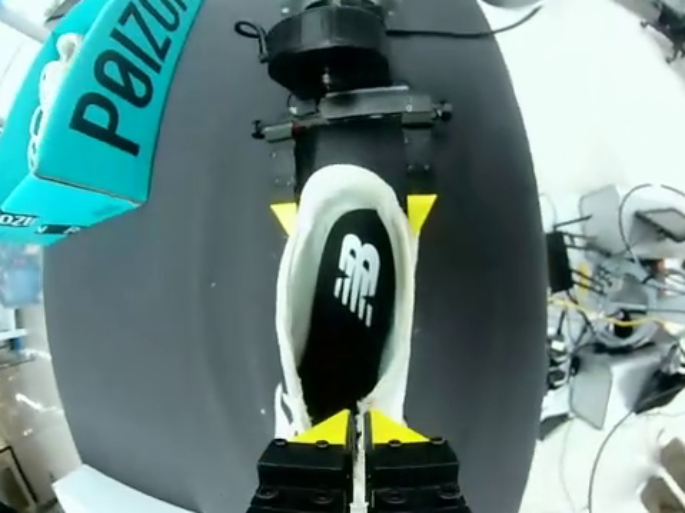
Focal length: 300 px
the spot at 528,175 farther than the spot at 391,89 by (cm): 5.4
camera range to the black insole seen at 348,305 (cm): 21.0
sensor-to-spot at 496,436 distance (cm): 22.0
